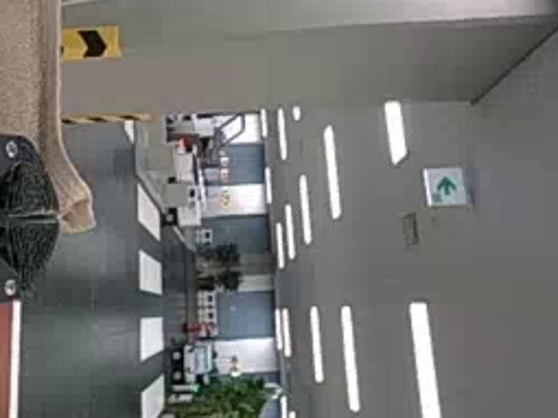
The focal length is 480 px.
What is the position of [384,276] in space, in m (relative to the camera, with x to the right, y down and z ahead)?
(0.982, 0.651, 4.699)

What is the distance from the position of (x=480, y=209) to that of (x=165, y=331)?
6.37 meters

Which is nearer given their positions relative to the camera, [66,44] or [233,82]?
[66,44]

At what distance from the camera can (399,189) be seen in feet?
13.62

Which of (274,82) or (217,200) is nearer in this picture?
(274,82)

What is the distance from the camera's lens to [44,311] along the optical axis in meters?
2.94

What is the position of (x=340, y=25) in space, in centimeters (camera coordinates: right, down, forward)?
(24.9, -77.2, 204.9)

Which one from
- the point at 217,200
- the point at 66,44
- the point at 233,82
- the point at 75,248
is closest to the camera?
the point at 66,44

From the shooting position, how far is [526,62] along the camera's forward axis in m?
2.44

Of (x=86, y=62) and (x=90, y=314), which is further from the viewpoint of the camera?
(x=90, y=314)

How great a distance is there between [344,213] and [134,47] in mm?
4356

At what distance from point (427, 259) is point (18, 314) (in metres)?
2.81

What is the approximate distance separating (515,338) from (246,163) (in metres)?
11.98

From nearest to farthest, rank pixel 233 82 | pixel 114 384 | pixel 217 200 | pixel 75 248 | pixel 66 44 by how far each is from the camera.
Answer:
pixel 66 44, pixel 233 82, pixel 75 248, pixel 114 384, pixel 217 200

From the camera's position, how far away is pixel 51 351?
9.882 feet

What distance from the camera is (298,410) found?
10379mm

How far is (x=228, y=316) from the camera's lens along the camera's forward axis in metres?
14.47

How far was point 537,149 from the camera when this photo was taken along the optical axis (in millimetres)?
2385

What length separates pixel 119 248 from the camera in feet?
16.82

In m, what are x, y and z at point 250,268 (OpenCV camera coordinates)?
(-0.897, 1.782, 14.318)

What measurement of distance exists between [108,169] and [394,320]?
316.6 cm

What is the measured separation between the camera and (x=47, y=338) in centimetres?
294.0

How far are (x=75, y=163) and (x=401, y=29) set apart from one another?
275.8 centimetres
